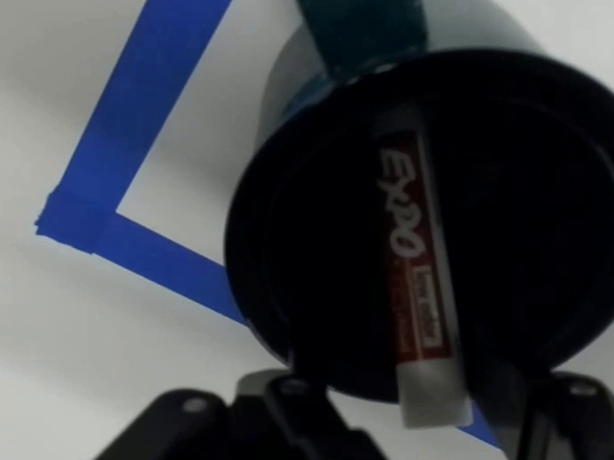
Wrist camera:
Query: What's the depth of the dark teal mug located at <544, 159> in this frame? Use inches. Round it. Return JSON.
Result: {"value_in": 7}
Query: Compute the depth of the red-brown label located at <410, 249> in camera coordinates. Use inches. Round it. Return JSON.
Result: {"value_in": 7}
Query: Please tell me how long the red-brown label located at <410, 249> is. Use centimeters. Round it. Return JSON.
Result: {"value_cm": 6}
